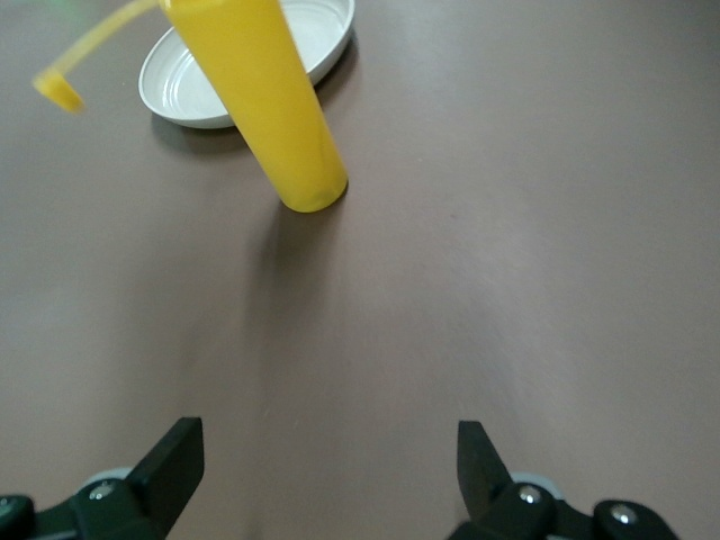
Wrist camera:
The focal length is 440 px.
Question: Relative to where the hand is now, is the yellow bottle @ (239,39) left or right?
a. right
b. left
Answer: b

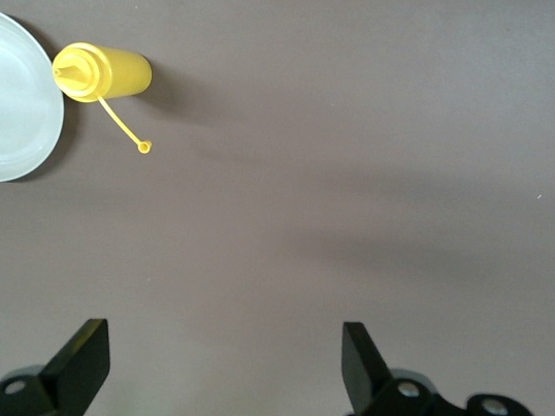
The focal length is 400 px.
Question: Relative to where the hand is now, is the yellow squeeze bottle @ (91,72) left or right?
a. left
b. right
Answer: a

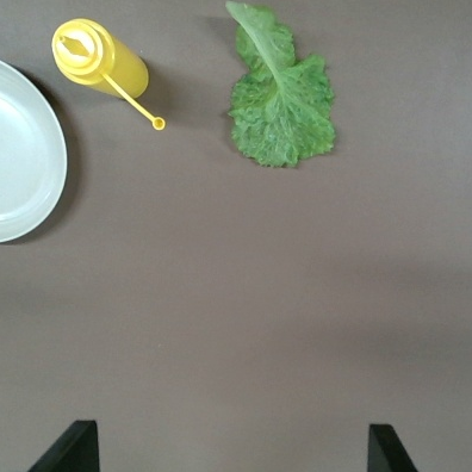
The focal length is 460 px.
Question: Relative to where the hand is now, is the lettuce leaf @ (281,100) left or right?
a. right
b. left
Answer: a

